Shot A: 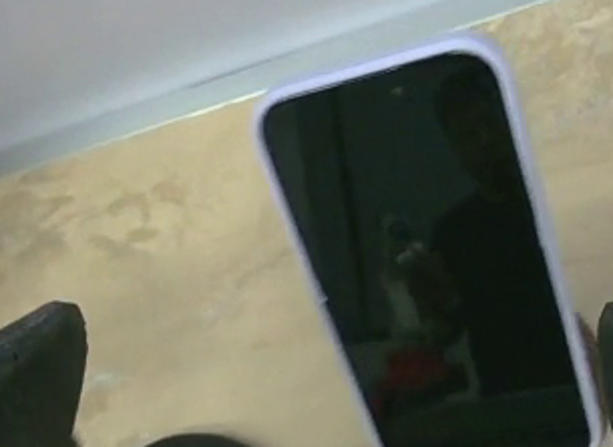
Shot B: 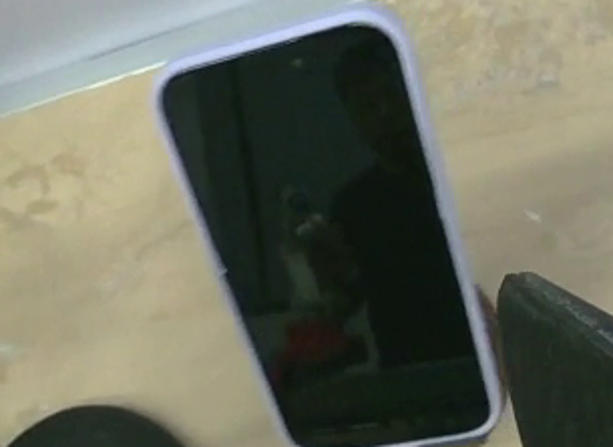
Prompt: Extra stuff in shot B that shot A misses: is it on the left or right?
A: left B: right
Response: B

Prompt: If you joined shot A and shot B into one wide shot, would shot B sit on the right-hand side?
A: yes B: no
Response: A

